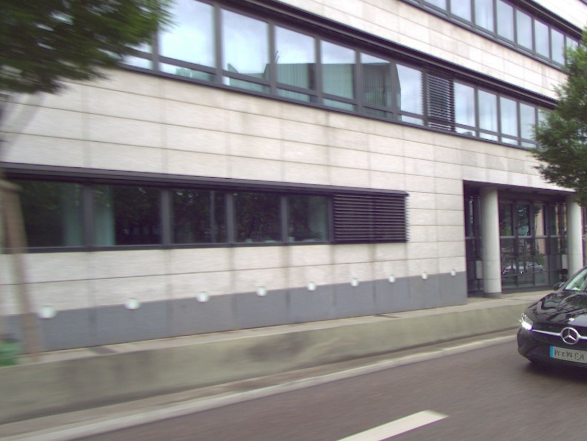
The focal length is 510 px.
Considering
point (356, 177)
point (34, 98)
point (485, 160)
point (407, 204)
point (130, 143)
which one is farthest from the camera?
point (485, 160)

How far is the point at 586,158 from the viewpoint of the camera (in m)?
13.7

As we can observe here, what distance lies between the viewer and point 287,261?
40.4 ft

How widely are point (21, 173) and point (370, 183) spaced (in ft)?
28.2

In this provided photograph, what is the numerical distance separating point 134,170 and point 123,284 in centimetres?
214

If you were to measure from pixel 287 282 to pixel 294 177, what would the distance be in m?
2.47

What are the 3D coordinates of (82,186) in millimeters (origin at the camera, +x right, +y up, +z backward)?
(-3849, 592, -9589)

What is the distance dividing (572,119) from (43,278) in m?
13.9

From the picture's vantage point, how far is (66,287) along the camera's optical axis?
9.32 metres

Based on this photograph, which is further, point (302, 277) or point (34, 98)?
point (302, 277)

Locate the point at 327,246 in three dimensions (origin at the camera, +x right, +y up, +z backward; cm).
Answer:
(89, -63, -1314)

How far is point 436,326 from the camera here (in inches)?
309

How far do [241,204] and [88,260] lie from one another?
44.8 feet

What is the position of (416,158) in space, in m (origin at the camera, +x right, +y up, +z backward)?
(3.76, 1.81, -15.54)

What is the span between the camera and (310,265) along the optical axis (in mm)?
12720

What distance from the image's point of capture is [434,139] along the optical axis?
634 inches

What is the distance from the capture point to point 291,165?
495 inches

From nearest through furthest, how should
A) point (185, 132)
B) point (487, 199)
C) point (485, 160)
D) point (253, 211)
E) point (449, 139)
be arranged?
1. point (185, 132)
2. point (449, 139)
3. point (485, 160)
4. point (487, 199)
5. point (253, 211)

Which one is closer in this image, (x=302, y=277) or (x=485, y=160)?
(x=302, y=277)

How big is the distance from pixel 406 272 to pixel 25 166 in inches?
400

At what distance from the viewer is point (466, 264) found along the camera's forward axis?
1675 cm

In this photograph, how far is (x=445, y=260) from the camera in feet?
52.8

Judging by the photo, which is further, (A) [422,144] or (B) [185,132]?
(A) [422,144]
